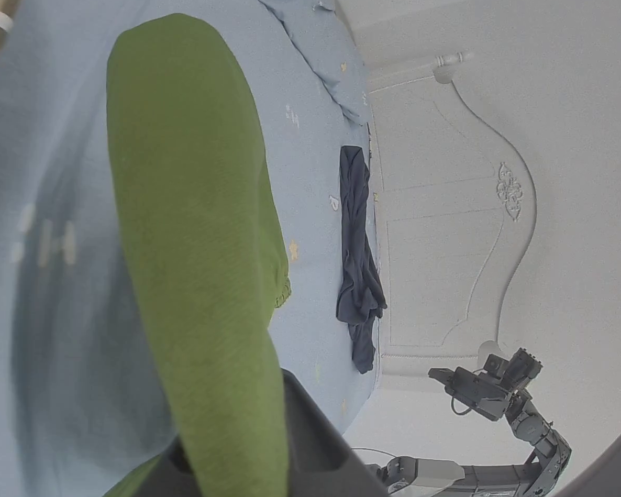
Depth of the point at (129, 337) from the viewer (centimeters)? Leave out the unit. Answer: 16.2
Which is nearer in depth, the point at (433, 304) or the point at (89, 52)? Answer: point at (89, 52)
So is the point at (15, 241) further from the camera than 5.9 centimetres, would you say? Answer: yes
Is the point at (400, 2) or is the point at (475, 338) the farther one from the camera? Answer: point at (400, 2)
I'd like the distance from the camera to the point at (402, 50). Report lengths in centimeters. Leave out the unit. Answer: 128.5
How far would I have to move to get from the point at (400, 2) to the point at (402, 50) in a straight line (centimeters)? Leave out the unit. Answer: 34.6
